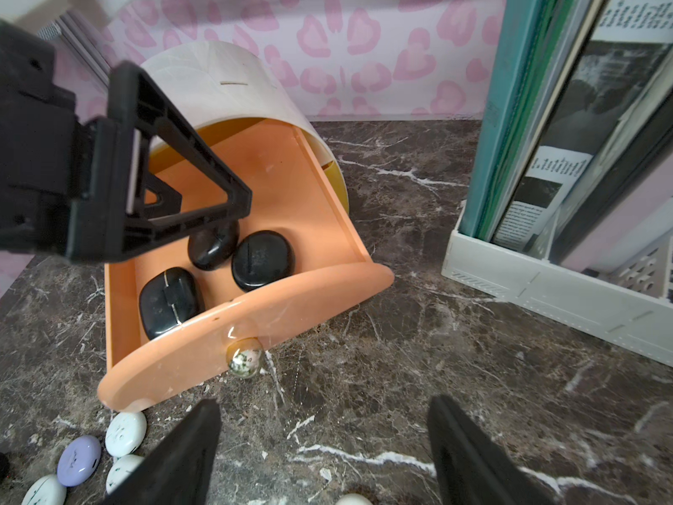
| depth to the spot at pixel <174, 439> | 3.0 inches |
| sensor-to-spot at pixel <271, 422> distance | 12.9 inches |
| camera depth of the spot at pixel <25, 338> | 17.9 inches |
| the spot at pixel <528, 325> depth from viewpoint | 13.0 inches |
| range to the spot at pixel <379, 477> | 11.4 inches |
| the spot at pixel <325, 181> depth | 8.6 inches |
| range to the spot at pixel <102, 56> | 25.0 inches |
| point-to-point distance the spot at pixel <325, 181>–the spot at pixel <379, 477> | 10.9 inches |
